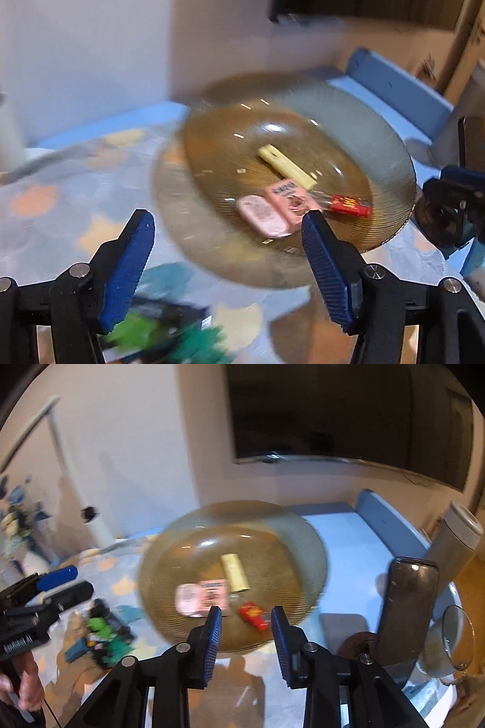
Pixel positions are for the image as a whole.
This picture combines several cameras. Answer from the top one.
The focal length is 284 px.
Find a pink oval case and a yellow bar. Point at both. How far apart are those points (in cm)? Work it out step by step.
Pink oval case: at (258, 216), depth ≈ 27.5 cm
Yellow bar: at (286, 165), depth ≈ 34.0 cm
Difference across the image ≈ 6.1 cm
Depth difference = 34.0 - 27.5 = 6.5 cm
Distance = sqrt(difference across the image^2 + depth difference^2) = sqrt(6.1^2 + 6.5^2) = 8.9 cm
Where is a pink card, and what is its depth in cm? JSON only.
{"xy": [290, 196], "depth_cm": 29.0}
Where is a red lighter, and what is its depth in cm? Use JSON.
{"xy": [347, 204], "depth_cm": 29.2}
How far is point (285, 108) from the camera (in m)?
0.401
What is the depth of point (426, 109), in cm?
45.6
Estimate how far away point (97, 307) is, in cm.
5.8
